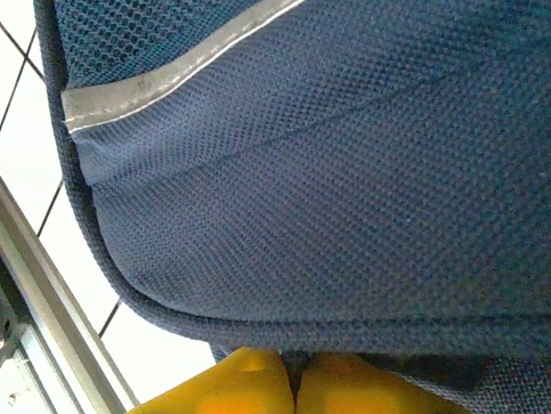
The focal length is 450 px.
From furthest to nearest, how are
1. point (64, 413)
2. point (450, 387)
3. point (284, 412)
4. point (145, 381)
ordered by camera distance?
point (64, 413) → point (145, 381) → point (450, 387) → point (284, 412)

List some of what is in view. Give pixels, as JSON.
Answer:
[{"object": "bag", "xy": [375, 152]}]

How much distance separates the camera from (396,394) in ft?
0.226

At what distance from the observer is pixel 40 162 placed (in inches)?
13.47

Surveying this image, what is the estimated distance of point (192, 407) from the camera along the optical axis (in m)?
0.067

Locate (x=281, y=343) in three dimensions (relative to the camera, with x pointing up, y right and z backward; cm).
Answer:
(-2.2, 0.1, -7.2)

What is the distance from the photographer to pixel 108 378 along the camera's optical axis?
0.300m

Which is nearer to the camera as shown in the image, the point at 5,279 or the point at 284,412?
the point at 284,412

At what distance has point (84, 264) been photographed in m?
0.312

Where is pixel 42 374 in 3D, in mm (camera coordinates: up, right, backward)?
(-129, -179, -347)

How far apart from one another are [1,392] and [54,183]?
0.194 m

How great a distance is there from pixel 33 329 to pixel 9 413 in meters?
0.086

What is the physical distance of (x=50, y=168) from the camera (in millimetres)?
334

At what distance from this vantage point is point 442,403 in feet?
0.215

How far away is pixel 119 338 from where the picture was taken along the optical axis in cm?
29.4

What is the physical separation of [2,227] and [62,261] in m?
0.093

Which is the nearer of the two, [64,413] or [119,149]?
[119,149]
